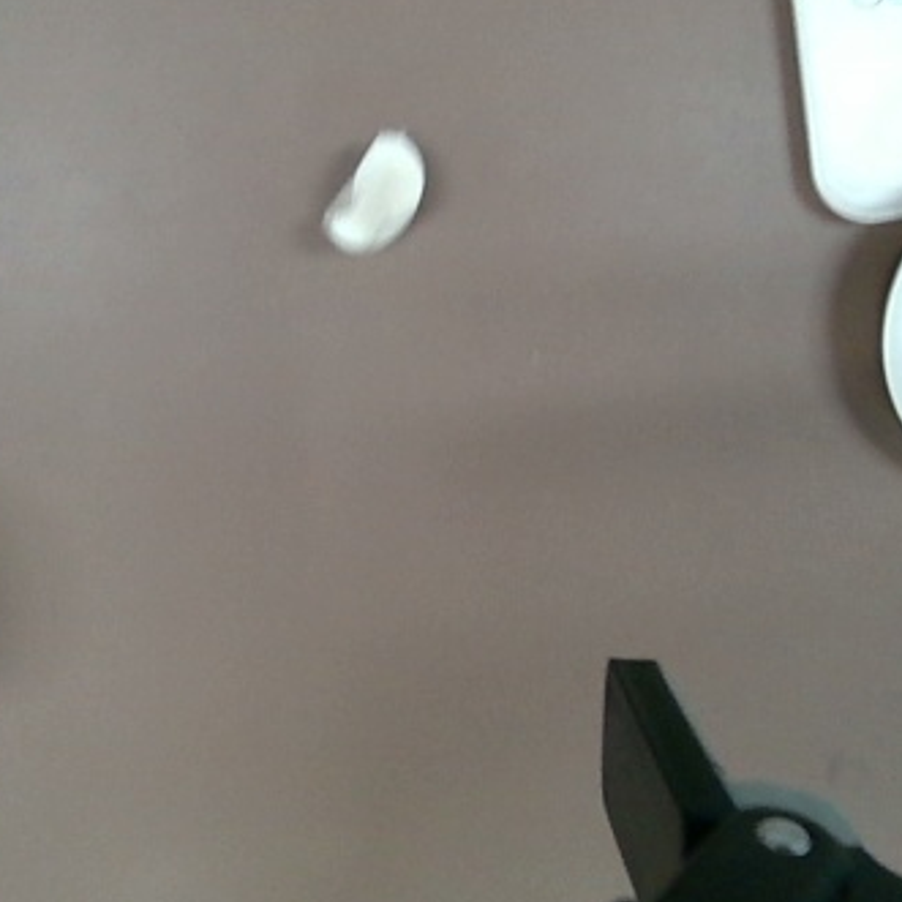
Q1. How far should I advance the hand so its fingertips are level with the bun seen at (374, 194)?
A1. 42.5 cm

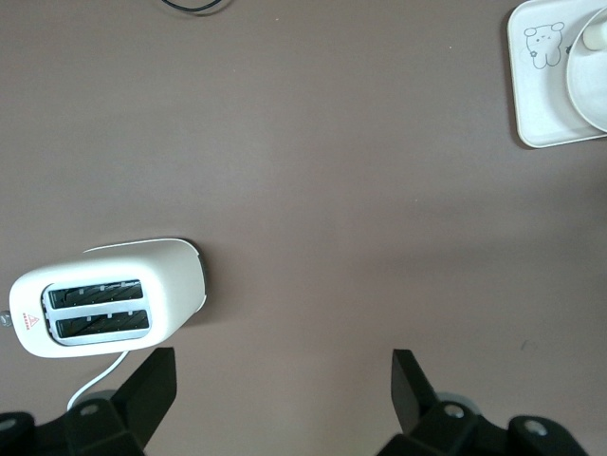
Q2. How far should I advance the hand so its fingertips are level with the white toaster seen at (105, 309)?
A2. 34.1 cm

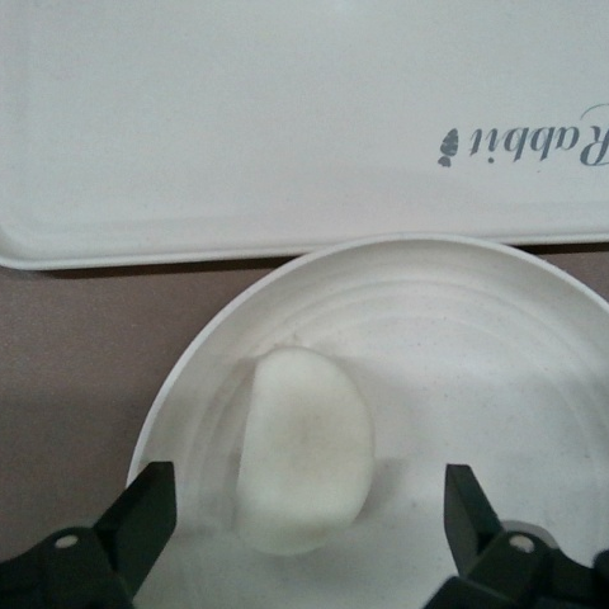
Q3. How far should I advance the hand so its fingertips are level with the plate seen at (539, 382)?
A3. 2.3 cm

